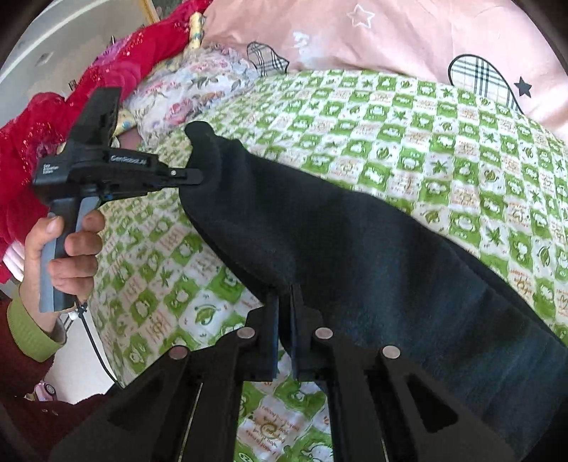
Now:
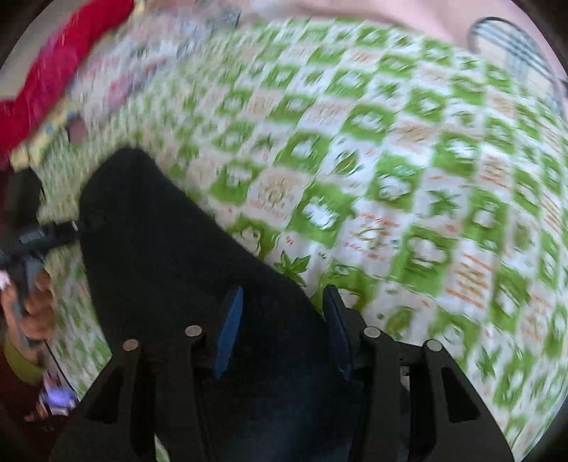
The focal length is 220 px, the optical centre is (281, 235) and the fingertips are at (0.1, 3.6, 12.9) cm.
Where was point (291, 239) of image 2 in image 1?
[361, 187]
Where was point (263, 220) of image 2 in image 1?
[342, 180]
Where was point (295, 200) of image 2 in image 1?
[359, 170]
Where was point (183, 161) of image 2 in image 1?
[273, 155]
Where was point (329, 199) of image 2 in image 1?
[377, 169]
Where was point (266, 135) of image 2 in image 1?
[331, 142]
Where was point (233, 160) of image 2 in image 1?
[313, 153]
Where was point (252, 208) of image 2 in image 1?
[333, 174]
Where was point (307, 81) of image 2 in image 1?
[351, 112]
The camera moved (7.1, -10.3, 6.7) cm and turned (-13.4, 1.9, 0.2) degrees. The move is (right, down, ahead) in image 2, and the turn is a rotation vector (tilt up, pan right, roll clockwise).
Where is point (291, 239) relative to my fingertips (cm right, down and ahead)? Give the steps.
Same point in image 1: (361, 187)
Lens distortion: small
Corrected for the turn = (361, 187) rotated by (13.4, -1.9, -0.2) degrees = (359, 130)
Disparity in y = 130 - 239 = -109 px
Pixels from centre = 130 - 235 = -105 px
Depth = (focal length × move down - pixels from centre × move ahead) / disparity = (220 × (-10.3) - (-105) × 6.7) / (-109) = (-2266 - (-703.5)) / (-109) = -1562.5 / (-109) = 14.3 cm
Right of the camera = (x - centre x) × depth / focal length = (291 - 281) × 14.3 / 220 = 0.7 cm
Down from the camera = (y - centre y) × depth / focal length = (239 - 235) × 14.3 / 220 = 0.3 cm
From the fingertips = (right, down, depth) - fingertips = (0.7, 0.3, 14.3) - (0.1, 3.6, 12.9) = (0.6, -3.3, 1.4) cm
Would closing now pinch that exact spot? no
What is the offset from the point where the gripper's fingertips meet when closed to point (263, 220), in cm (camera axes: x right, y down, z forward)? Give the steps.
Same point in image 1: (342, 180)
Lens distortion: small
Corrected for the turn = (342, 180) rotated by (13.4, -1.9, -0.2) degrees = (339, 121)
Disparity in y = 121 - 220 = -99 px
Pixels from centre = 121 - 235 = -114 px
Depth = (focal length × move down - pixels from centre × move ahead) / disparity = (220 × (-10.3) - (-114) × 6.7) / (-99) = (-2266 - (-763.8)) / (-99) = -1502.2 / (-99) = 15.2 cm
Right of the camera = (x - centre x) × depth / focal length = (263 - 281) × 15.2 / 220 = -1.2 cm
Down from the camera = (y - centre y) × depth / focal length = (220 - 235) × 15.2 / 220 = -1.0 cm
From the fingertips = (right, down, depth) - fingertips = (-1.2, -1.0, 15.2) - (0.1, 3.6, 12.9) = (-1.3, -4.6, 2.3) cm
Would closing now pinch that exact spot? no
